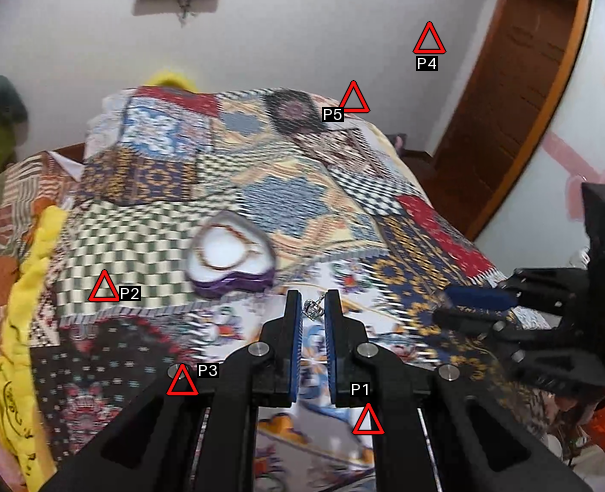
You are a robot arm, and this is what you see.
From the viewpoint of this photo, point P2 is 9.2 in away.
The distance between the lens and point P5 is 58.0 in.
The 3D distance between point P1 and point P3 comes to 6.0 in.
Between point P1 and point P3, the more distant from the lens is point P1.
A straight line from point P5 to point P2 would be 66.4 in long.
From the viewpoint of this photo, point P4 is 47.8 in away.
